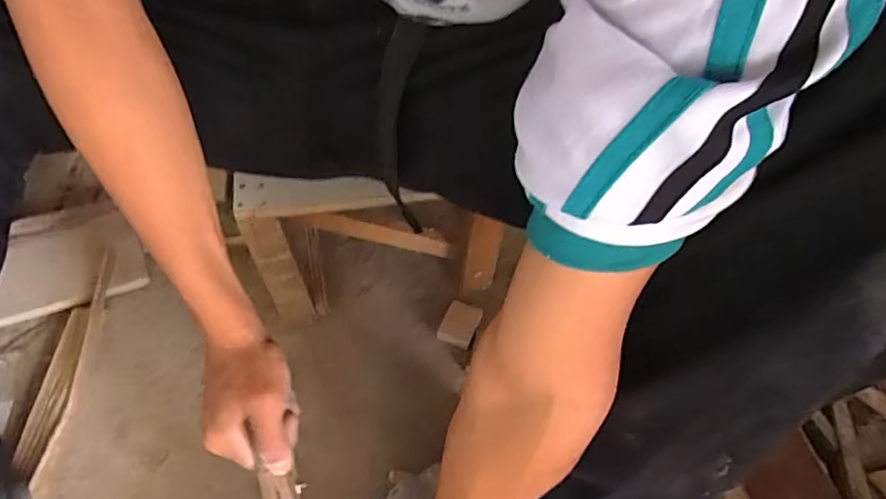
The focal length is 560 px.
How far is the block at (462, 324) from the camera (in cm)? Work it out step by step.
Opposite edges: (469, 304), (450, 344)
Real size ≈ 5.6 cm
Size in pixels = sqrt((469 - 450)^2 + (344 - 304)^2) = 44 px
Distance from the camera = focal length * real size / size in pixels = 560 * 5.6 / 44 = 71.3 cm
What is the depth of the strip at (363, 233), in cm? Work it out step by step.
Opposite edges: (294, 217), (450, 251)
Real size ≈ 20.0 cm
Size in pixels = sqrt((450 - 294)^2 + (251 - 217)^2) = 160 px
Distance from the camera = focal length * real size / size in pixels = 560 * 20.0 / 160 = 70.0 cm
